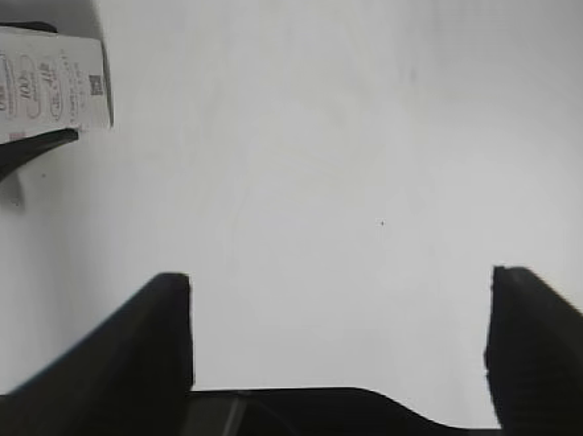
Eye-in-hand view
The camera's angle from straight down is 26°.
